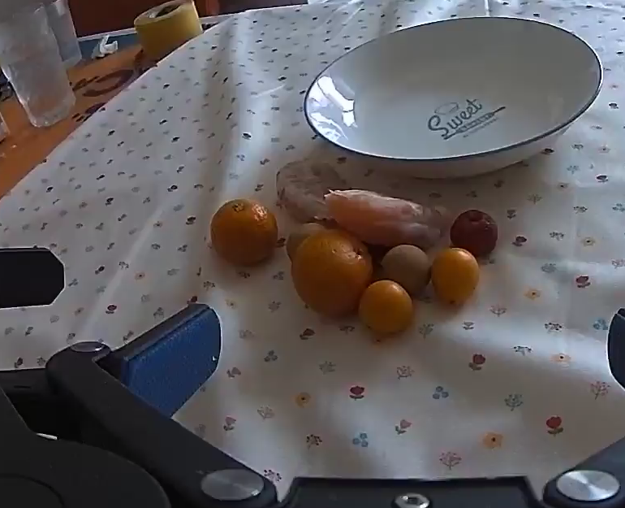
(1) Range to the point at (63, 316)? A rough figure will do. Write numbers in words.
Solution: three hundred sixty-six millimetres
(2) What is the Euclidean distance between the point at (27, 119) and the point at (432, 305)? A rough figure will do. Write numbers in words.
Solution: five hundred eighty-three millimetres
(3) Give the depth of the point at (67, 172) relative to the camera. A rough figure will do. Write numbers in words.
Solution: five hundred fourteen millimetres
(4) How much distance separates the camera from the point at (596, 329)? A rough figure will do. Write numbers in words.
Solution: two hundred fifty-seven millimetres
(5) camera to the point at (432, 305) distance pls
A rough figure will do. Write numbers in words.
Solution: two hundred ninety-six millimetres
